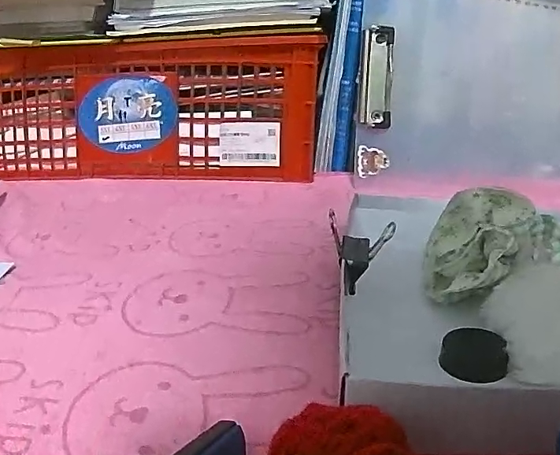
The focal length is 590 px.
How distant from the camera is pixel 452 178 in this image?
0.565 metres

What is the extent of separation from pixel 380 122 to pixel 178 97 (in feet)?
0.648

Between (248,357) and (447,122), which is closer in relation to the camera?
(248,357)

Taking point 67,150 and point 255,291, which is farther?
point 67,150

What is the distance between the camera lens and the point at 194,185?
56.0 cm

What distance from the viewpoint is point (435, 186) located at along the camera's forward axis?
21.69 inches

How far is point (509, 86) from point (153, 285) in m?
0.410

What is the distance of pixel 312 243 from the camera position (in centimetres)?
41.2

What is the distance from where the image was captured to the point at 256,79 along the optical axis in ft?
1.808

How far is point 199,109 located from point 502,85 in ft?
0.991

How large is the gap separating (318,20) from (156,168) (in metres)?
0.215

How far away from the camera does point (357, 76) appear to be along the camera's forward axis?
1.789ft

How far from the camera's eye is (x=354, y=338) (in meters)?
0.277

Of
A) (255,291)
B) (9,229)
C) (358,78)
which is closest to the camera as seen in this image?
(255,291)

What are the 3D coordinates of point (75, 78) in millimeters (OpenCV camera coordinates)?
(-213, -153, 563)

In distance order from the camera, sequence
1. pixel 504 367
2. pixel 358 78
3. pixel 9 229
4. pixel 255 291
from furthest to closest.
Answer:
pixel 358 78 → pixel 9 229 → pixel 255 291 → pixel 504 367

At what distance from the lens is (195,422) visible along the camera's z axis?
0.745ft

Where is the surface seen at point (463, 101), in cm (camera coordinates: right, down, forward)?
(17.8, -12.9, 55.8)

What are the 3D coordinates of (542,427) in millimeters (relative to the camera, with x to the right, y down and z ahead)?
(96, 74, 193)

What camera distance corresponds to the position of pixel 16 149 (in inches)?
23.28

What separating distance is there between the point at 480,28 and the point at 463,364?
0.412 meters

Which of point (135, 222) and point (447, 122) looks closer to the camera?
point (135, 222)

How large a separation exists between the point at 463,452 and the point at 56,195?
44.4 centimetres
